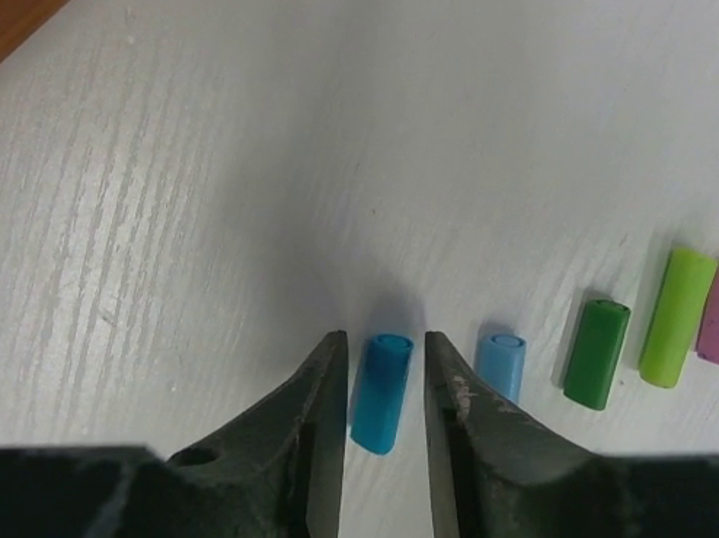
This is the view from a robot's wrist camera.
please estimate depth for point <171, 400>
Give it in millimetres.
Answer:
Depth: 146mm.
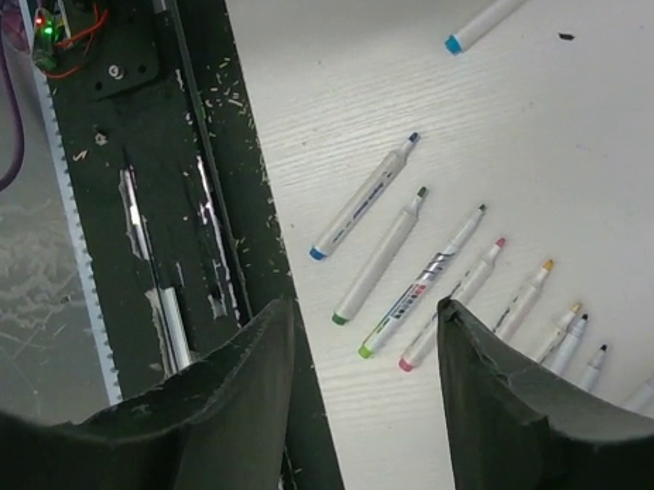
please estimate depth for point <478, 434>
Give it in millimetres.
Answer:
Depth: 86mm.
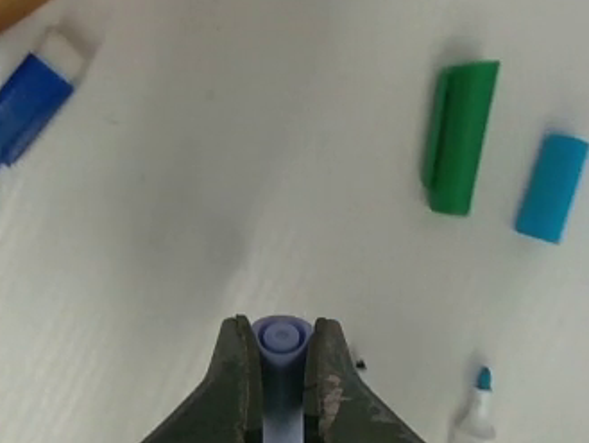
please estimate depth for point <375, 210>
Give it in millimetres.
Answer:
Depth: 190mm.
